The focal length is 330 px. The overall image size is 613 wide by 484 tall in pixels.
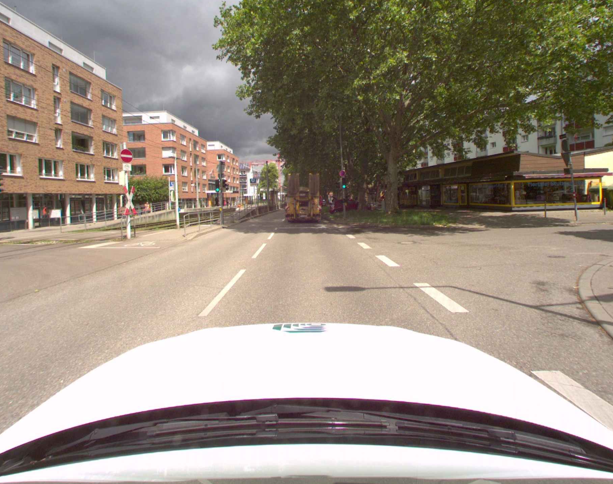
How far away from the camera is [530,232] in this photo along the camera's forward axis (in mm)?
13143

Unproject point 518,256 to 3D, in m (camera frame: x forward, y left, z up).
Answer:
(8.28, -5.14, -0.31)

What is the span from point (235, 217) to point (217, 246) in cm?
1612

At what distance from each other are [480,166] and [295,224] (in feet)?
50.9

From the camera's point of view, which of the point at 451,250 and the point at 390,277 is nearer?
the point at 390,277

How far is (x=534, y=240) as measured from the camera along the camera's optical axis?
35.3 ft

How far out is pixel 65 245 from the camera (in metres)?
12.2

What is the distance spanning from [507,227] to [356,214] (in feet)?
39.7

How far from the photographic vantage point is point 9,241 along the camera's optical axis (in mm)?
15021

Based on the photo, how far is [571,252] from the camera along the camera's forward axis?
855 cm

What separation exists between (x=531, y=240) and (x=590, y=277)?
526cm

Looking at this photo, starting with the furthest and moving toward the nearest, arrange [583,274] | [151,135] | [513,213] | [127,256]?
[151,135]
[513,213]
[127,256]
[583,274]

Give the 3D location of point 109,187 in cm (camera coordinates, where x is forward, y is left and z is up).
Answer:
(3473, 2176, 593)

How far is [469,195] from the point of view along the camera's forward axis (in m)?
26.4

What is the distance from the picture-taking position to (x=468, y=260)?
26.4 ft

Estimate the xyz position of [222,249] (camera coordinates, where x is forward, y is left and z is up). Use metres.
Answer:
(10.66, 2.74, -0.22)

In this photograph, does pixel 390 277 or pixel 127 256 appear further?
pixel 127 256

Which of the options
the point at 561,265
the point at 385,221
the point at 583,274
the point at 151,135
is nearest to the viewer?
the point at 583,274

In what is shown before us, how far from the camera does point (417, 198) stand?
3543 centimetres

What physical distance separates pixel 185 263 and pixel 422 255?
6132 mm

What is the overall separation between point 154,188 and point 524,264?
43.8 meters

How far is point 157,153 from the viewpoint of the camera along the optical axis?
5122 centimetres

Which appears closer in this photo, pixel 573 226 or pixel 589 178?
pixel 573 226
